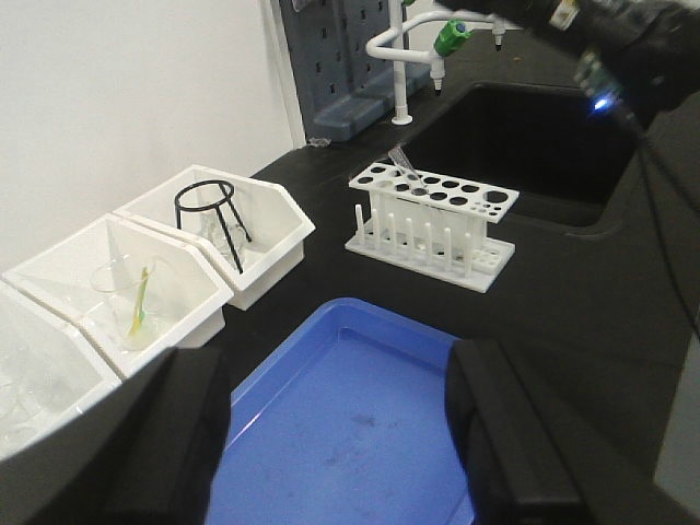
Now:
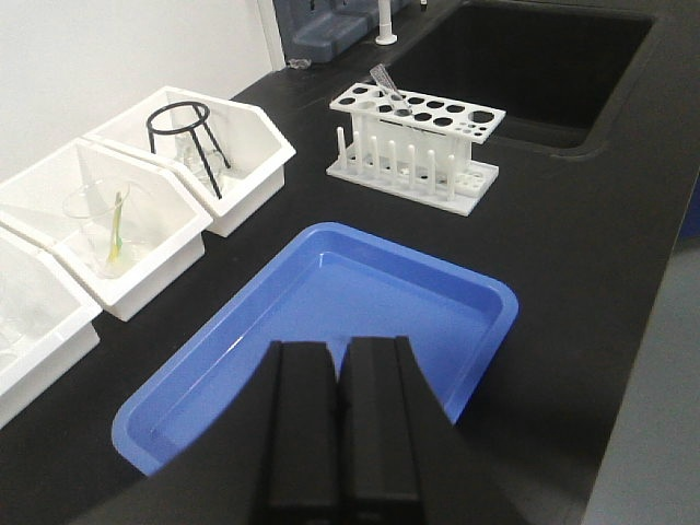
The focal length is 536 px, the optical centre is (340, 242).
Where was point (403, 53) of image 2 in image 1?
[418, 132]
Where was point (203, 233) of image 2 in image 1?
[224, 307]
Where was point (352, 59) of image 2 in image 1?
[370, 138]
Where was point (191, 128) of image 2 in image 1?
[217, 205]
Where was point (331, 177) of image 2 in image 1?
[349, 252]
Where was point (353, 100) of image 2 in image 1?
[371, 179]
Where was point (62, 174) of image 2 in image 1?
[91, 248]
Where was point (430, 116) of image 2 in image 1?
[446, 195]
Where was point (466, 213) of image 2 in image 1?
[483, 290]
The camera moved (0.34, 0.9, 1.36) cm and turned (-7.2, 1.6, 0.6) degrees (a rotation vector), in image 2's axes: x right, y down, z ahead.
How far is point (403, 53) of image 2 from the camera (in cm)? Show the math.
In image 1: (418, 132)
Lens distortion: small
Corrected for the turn = (418, 132) rotated by (7.2, -1.6, -0.6) degrees = (404, 59)
Disparity in y = 59 - 53 = 6 px, too small to triangulate
Depth ~ 104.3 cm
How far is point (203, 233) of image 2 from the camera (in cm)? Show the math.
In image 1: (224, 307)
Lens distortion: small
Corrected for the turn = (224, 307) rotated by (7.2, -1.6, -0.6) degrees = (209, 241)
Disparity in y = 241 - 233 = 8 px, too small to triangulate
Depth ~ 70.6 cm
